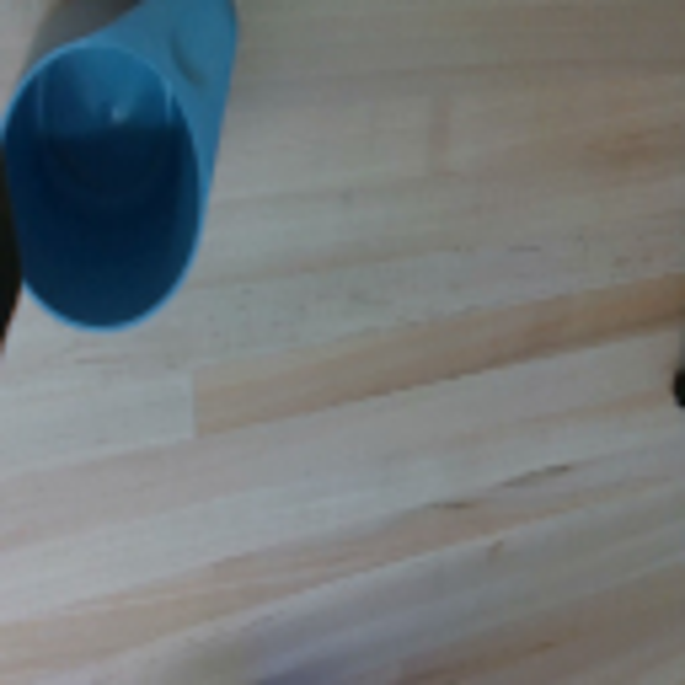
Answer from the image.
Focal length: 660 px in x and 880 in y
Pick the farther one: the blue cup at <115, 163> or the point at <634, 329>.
the point at <634, 329>
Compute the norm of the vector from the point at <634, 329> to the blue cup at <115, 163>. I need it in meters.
0.350 meters
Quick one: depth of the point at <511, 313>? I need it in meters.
0.434 meters
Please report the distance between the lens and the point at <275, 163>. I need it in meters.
0.363 meters
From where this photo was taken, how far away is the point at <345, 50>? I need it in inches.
13.9 inches
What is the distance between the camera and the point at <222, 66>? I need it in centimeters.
29.2 centimeters
